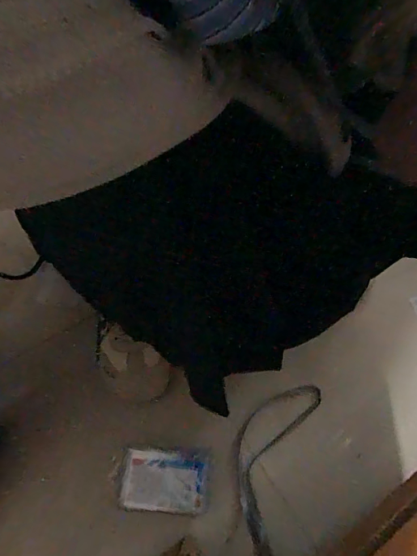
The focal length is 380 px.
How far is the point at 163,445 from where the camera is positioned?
0.504 meters

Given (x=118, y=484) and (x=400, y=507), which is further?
(x=118, y=484)

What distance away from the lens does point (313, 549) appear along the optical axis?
422 millimetres

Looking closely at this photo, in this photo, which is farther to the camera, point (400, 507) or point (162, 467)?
point (162, 467)

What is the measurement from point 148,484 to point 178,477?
1.51 inches

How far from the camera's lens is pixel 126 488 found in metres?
0.478

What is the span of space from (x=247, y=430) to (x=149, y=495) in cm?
15.2

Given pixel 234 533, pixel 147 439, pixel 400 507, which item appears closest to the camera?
pixel 400 507

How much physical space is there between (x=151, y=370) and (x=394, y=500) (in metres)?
0.327

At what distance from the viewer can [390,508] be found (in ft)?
1.372

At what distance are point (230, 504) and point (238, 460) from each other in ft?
0.176

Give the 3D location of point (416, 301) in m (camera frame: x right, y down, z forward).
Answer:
(0.344, 0.039, 0.635)

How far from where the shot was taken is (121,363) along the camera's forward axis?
0.536 m

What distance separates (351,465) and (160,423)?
0.268 meters

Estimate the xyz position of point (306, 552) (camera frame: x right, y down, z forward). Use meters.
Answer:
(0.108, 0.302, 0.422)

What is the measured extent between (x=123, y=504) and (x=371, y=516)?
11.36 inches

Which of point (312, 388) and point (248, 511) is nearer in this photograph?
point (248, 511)

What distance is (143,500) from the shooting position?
1.547 feet

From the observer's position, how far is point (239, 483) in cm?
49.7

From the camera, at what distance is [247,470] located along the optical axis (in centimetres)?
50.5

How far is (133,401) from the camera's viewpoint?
20.81 inches

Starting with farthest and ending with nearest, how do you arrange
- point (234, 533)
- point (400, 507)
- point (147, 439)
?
point (147, 439)
point (234, 533)
point (400, 507)

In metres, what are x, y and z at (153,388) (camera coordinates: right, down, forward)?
(-0.076, 0.153, 0.532)
